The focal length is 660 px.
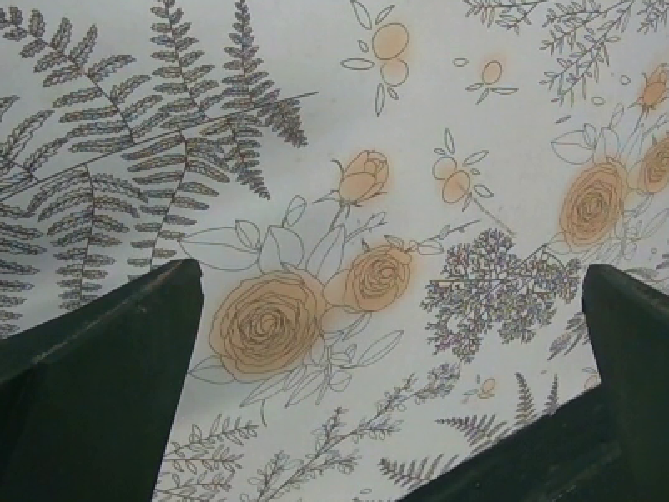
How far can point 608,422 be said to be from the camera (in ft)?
1.163

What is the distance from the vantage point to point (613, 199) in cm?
27.4

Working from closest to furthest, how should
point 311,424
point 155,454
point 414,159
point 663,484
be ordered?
1. point 663,484
2. point 155,454
3. point 414,159
4. point 311,424

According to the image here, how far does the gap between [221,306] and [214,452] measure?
5.7 centimetres

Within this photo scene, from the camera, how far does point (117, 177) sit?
0.580ft

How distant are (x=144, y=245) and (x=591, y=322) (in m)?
0.120

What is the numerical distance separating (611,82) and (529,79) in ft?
0.144

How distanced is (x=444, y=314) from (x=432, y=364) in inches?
0.90

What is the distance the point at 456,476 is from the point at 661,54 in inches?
8.13

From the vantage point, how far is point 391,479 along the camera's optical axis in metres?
0.283

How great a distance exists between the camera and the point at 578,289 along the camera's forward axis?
29.0cm

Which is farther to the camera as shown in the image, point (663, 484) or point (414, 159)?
point (414, 159)

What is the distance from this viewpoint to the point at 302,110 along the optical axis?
7.56 inches

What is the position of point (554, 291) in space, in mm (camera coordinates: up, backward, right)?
(-17, -282, 97)

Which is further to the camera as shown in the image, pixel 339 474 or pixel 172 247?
pixel 339 474

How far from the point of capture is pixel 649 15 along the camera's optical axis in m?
0.238

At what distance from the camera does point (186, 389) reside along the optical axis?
0.709 ft

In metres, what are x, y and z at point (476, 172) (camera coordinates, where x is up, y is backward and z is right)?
(0.028, -0.232, 0.051)

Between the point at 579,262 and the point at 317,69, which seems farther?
the point at 579,262

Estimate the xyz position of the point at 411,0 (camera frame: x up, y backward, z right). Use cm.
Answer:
(7.6, -19.2, 2.3)

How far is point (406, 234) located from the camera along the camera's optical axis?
0.230 meters

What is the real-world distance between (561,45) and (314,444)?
17.3cm

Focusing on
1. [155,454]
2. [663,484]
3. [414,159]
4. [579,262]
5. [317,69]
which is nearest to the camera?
[663,484]
